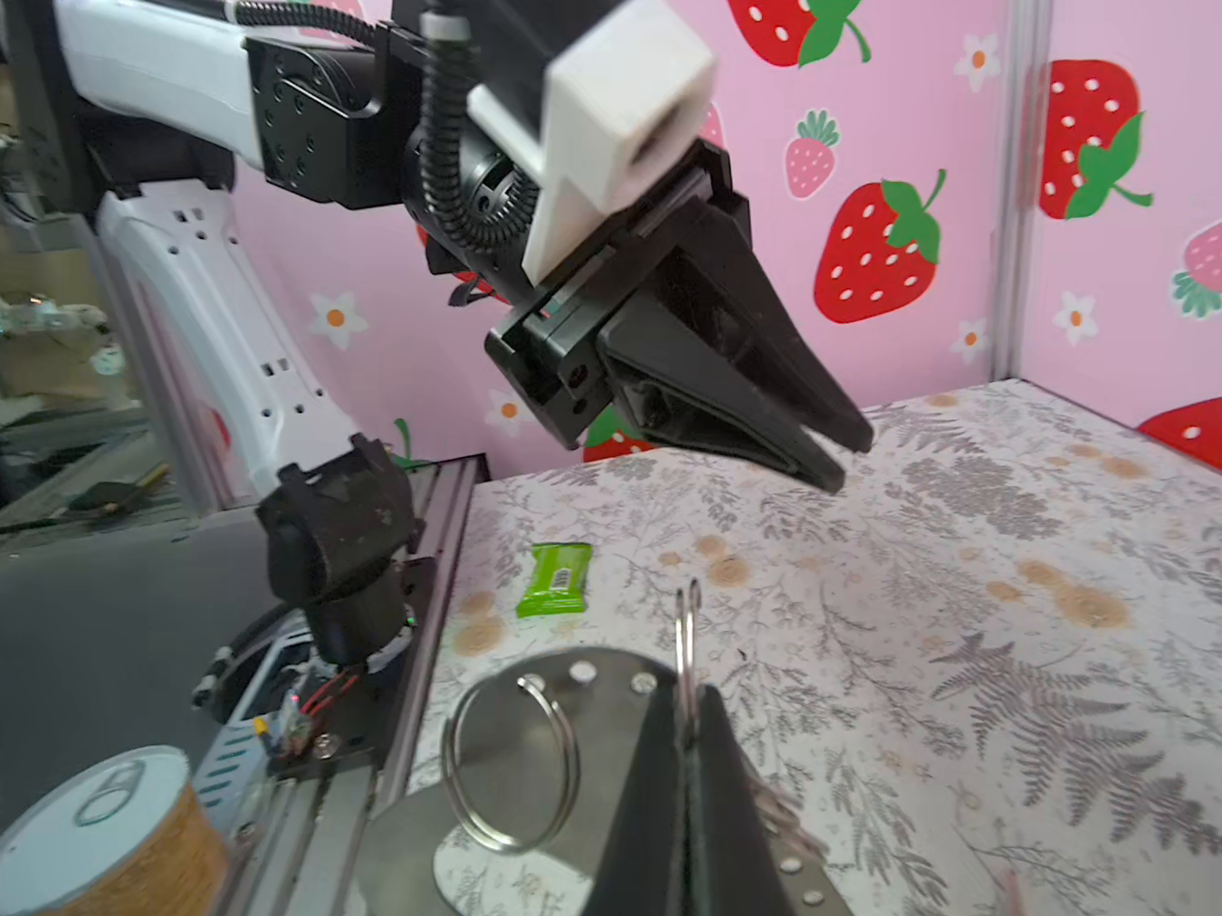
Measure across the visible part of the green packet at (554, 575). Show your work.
Real size ≈ 6.4 cm
Edge pixels: (550, 615), (558, 543)
Apparent size = √((558 - 550)² + (615 - 543)²) = 72 px
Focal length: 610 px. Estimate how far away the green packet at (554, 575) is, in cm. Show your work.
Depth = focal length × real size / apparent size = 610 × 6.4 / 72 = 54.2 cm
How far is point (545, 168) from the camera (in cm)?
13.4
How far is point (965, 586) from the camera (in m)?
0.468
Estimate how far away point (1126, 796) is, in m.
0.315
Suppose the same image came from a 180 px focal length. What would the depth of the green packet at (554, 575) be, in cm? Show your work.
Depth = focal length × real size / apparent size = 180 × 6.4 / 72 = 16.0 cm
